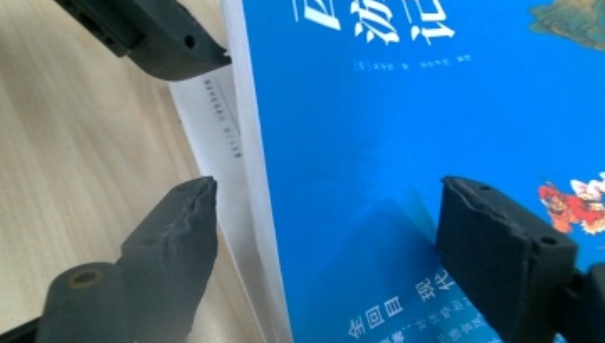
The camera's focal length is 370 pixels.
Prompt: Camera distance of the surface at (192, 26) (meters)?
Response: That's 0.081 meters.

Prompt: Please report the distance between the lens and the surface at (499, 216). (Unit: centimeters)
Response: 7.2 centimeters, roughly.

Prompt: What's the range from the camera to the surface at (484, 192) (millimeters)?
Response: The depth is 82 millimeters.

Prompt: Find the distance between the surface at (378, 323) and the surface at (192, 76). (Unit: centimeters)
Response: Roughly 8.0 centimeters in a straight line.

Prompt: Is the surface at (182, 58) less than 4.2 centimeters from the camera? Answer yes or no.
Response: no

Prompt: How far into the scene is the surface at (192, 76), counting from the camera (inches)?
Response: The camera is 3.8 inches from the surface at (192, 76).

